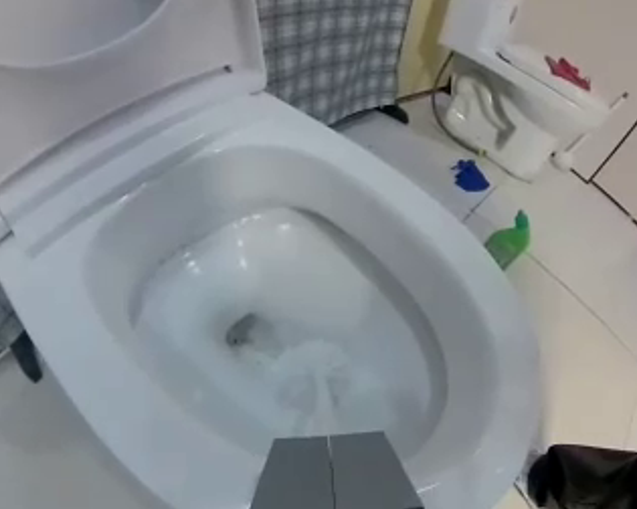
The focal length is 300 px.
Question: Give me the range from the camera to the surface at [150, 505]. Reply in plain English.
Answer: The surface at [150, 505] sits about 383 mm away.

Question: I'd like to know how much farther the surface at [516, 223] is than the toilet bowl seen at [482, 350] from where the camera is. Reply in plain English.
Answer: That's about 440 mm.

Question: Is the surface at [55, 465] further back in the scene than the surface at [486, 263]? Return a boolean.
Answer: True

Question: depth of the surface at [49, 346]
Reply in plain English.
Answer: Looks like 178 mm.

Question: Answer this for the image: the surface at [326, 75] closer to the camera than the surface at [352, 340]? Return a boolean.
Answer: False

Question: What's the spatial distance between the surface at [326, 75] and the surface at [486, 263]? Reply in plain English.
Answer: It comes to 879 mm.

